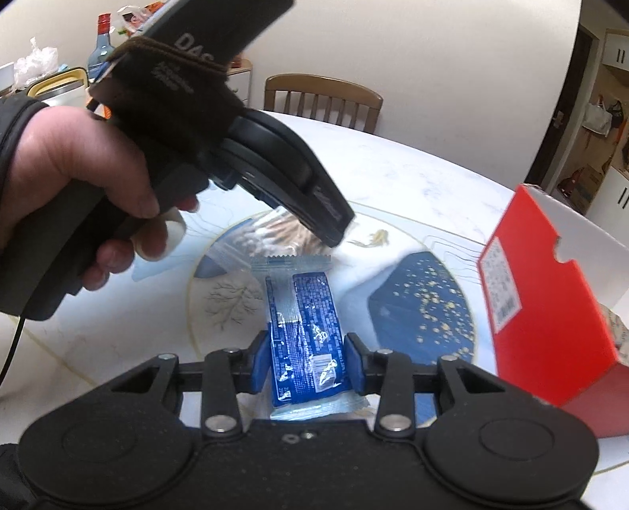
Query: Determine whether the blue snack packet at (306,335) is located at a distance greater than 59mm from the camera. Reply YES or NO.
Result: YES
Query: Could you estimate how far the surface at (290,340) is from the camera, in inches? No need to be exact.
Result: 5
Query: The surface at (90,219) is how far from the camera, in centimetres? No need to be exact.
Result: 10
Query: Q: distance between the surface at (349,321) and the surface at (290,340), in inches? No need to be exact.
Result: 4
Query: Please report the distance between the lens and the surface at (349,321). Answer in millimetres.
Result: 214
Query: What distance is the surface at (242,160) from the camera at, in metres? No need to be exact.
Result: 0.10
